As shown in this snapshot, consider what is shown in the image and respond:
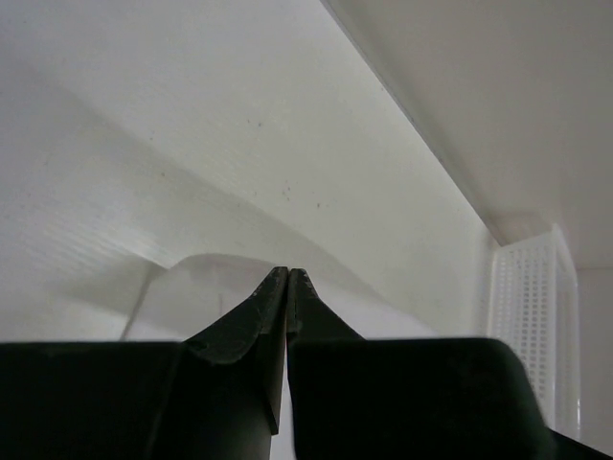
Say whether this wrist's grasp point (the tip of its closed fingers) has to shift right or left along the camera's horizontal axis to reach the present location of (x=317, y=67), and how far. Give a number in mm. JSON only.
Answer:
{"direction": "right", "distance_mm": 23}

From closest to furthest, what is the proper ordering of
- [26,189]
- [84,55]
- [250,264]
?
[26,189] → [84,55] → [250,264]

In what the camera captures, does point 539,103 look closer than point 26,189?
No

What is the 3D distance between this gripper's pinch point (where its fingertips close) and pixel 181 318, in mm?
124

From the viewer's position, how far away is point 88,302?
0.671 ft

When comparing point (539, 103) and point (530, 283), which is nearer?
point (539, 103)

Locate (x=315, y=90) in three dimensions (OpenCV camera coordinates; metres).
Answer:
(0.016, -0.139, 0.359)

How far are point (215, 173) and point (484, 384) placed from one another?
25.7 centimetres

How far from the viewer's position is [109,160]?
218mm

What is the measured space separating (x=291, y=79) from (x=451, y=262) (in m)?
0.373

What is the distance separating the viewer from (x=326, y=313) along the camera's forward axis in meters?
0.095

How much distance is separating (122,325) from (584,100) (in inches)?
21.19

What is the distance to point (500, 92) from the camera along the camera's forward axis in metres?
0.461

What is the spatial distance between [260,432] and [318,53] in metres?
0.368

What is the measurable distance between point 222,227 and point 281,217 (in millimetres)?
59

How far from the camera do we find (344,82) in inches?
15.50

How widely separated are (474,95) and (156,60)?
40.0 centimetres

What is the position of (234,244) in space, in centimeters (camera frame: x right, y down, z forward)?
(-4.8, 0.7, 27.7)

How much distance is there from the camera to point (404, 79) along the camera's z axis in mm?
482

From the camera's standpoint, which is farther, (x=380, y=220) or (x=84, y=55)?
(x=380, y=220)

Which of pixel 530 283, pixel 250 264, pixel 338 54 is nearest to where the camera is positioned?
pixel 250 264

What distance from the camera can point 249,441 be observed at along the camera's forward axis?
68 millimetres

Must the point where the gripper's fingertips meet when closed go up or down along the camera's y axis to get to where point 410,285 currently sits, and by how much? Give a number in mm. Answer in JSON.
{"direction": "down", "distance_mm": 45}

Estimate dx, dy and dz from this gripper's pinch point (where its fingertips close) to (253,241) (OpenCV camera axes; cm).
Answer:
(-3.1, -1.2, 14.1)

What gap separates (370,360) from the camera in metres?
0.032

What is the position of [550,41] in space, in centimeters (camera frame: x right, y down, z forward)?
(26.4, -20.4, 38.9)

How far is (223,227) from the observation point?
0.272m
